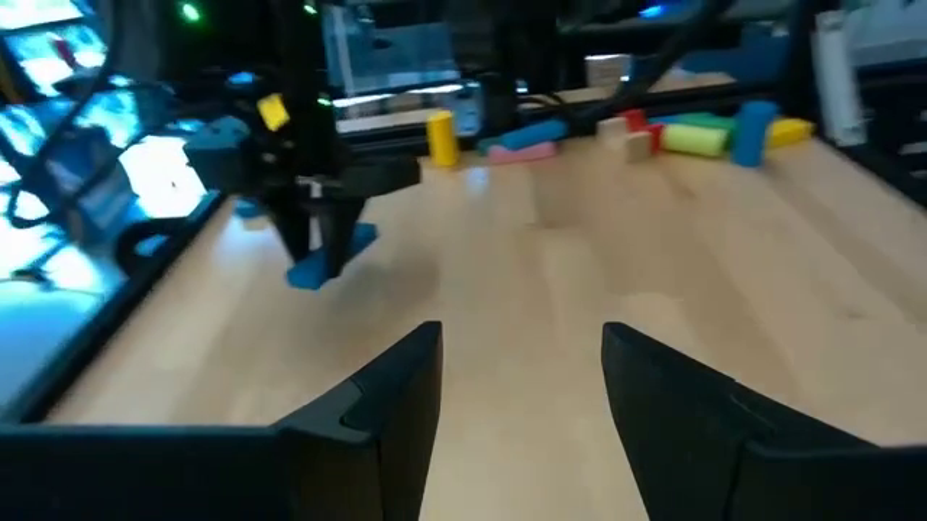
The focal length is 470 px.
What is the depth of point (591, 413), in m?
0.284
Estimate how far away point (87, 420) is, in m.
0.332
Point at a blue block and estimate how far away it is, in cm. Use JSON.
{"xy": [758, 113], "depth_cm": 45.6}
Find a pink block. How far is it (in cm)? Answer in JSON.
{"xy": [542, 151], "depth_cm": 55.6}
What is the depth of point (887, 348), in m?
0.292
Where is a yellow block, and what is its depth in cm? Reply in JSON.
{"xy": [442, 136], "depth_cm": 56.1}
